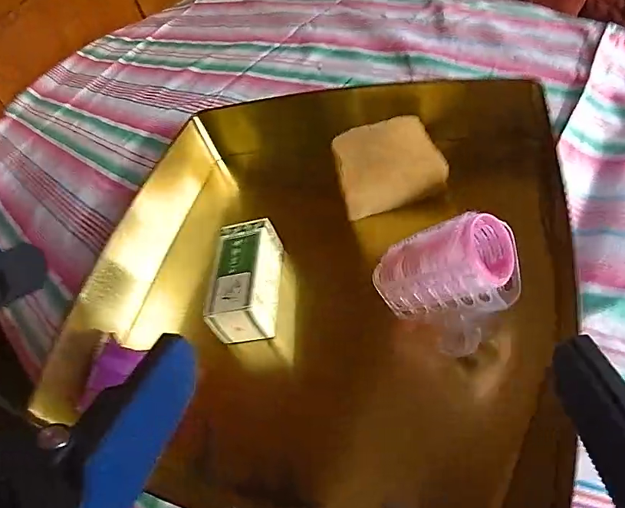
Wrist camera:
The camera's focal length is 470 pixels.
camera-nearest of the point at [274, 136] and the point at [31, 56]: the point at [274, 136]
distance between the point at [35, 103] and the pink roller located at [448, 273]: 815 millimetres
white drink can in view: no
can see the gold tray: yes
